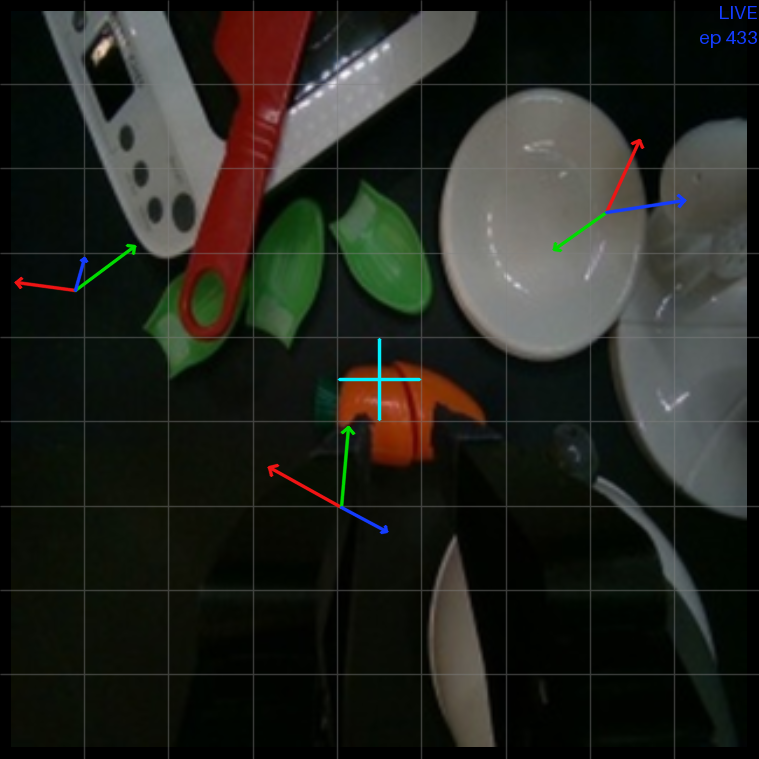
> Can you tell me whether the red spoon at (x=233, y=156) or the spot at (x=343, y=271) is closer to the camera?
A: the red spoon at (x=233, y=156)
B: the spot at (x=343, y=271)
A
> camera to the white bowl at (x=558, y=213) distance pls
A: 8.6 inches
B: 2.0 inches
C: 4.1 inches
A
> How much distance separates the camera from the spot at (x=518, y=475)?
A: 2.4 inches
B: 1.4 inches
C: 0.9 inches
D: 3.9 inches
D
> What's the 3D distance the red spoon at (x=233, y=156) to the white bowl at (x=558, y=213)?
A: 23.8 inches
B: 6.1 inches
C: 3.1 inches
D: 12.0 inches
B
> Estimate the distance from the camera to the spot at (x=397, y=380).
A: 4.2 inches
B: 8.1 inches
B
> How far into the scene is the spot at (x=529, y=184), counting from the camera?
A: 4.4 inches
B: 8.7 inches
B
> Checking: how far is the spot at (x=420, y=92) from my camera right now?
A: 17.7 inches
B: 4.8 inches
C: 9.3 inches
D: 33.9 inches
C
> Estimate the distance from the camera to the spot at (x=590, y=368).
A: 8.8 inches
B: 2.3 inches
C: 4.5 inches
A
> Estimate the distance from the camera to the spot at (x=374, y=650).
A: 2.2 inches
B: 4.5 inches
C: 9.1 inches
C
